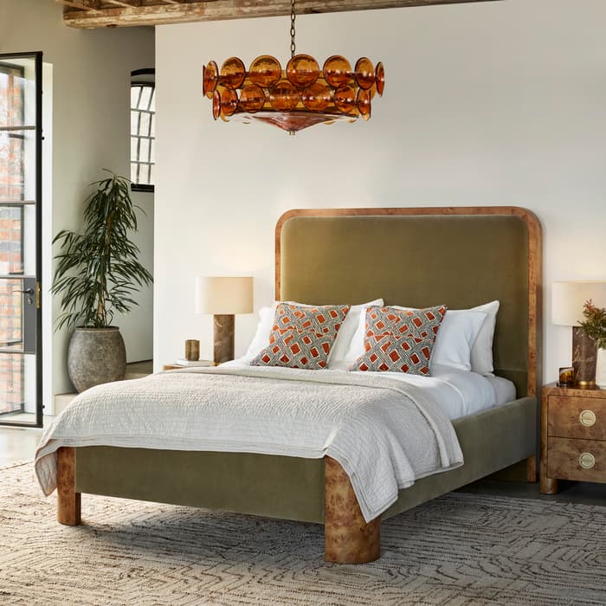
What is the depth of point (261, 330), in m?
6.148
